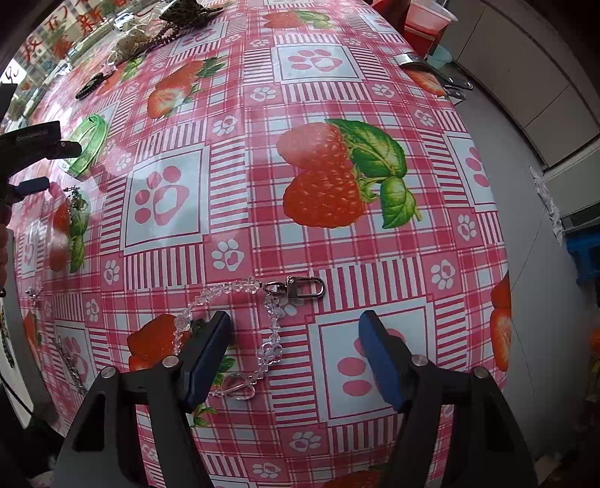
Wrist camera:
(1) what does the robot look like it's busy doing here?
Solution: handling a beaded strap or charm
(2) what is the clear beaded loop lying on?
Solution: a pink checked tablecloth
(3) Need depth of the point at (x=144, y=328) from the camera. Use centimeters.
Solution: Maybe 13 cm.
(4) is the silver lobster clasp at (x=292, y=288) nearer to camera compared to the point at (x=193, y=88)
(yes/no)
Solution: Yes
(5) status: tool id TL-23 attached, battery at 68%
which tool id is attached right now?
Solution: TL-23
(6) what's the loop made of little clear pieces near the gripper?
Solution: it's a clear beaded strap, like a bracelet or keychain.
